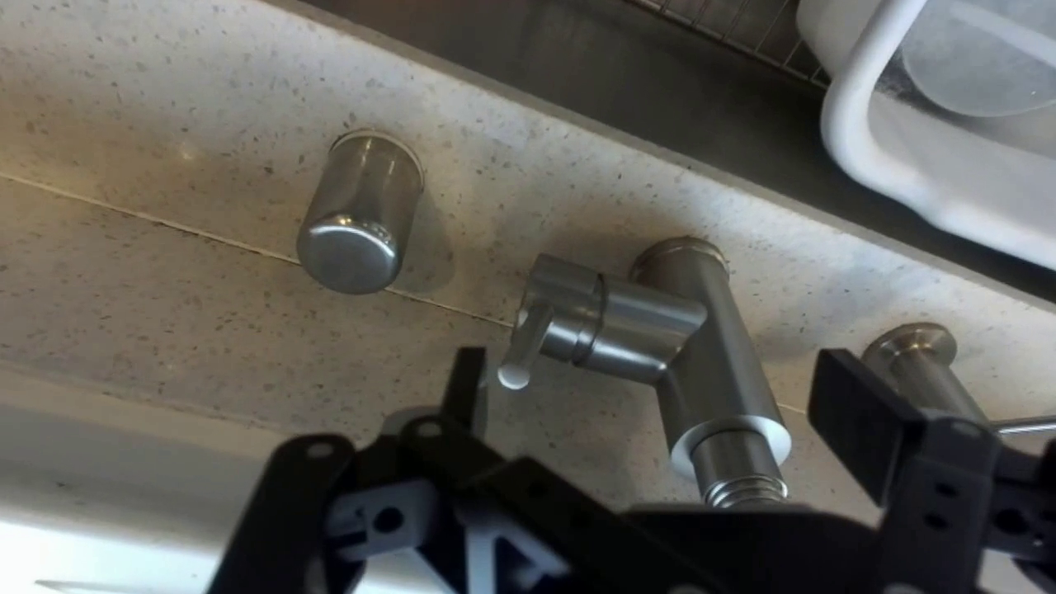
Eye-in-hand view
Operator: Is the metal cap near [355, 219] small enough across to fit a 8.3 cm opening? Yes or no?
Robot: Yes
Operator: Estimate depth: the metal cap near [355, 219]. Tell me briefly.
Robot: The camera is 23.7 cm from the metal cap near [355, 219].
Operator: What is the distance between the camera and the handle near [525, 347]? Tell me briefly.
Robot: The depth is 22.0 cm.
